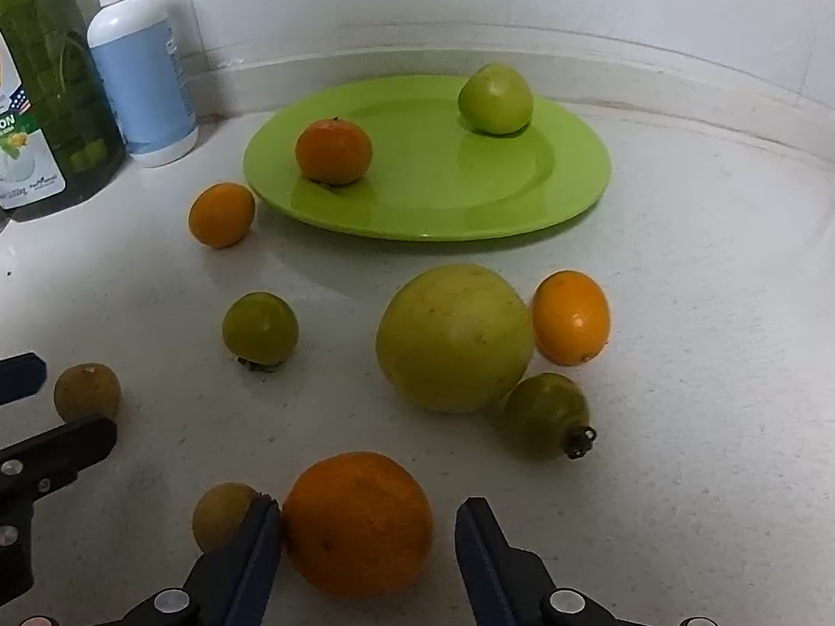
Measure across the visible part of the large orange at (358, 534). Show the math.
Actual size: about 3.7 cm
Endpoints: (352, 452), (364, 599)
Size in the image = sqrt((364 - 352)^2 + (599 - 452)^2) = 147 px
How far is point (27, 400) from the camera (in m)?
0.192
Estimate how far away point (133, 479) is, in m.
0.164
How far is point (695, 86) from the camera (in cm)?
29.6
